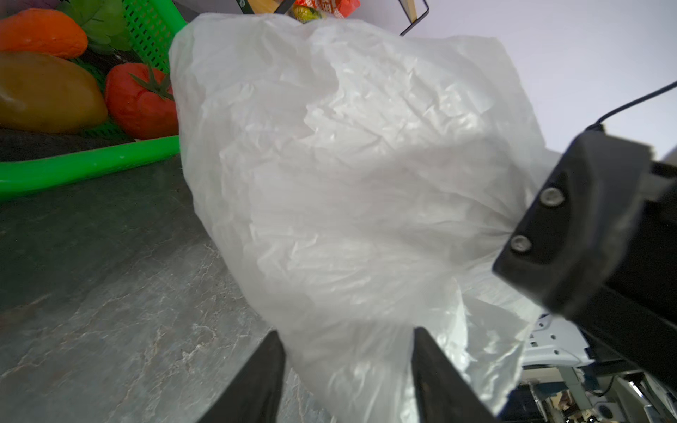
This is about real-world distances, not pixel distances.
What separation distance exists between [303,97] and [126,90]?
0.245 metres

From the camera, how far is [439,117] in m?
0.116

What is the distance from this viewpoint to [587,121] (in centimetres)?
50.6

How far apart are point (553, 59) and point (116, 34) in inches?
28.92

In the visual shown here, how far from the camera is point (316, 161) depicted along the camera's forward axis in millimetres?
110

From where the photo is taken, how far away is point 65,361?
6.95 inches

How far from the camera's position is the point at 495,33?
517mm

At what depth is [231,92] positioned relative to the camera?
11.2 cm

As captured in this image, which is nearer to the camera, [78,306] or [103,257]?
[78,306]

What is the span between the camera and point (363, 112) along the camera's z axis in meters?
0.111

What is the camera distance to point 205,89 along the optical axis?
114 mm

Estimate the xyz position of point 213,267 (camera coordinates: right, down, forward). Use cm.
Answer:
(-16.0, 6.8, 29.3)

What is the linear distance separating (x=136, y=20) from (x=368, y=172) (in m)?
0.373

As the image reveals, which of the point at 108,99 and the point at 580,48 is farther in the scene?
the point at 580,48

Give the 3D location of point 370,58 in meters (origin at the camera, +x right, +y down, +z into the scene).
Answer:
(0.013, -0.068, 0.115)

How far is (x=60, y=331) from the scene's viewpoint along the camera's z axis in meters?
0.181

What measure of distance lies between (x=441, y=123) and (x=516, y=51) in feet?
1.920

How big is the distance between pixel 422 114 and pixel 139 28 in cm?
37.1

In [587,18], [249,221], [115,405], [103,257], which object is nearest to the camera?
[249,221]

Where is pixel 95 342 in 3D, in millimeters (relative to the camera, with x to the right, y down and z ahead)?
(-200, 101, 192)

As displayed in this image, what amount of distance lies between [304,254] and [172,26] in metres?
0.337

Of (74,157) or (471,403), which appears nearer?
(471,403)

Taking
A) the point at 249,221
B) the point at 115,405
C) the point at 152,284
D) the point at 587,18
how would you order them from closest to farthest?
the point at 249,221
the point at 115,405
the point at 152,284
the point at 587,18
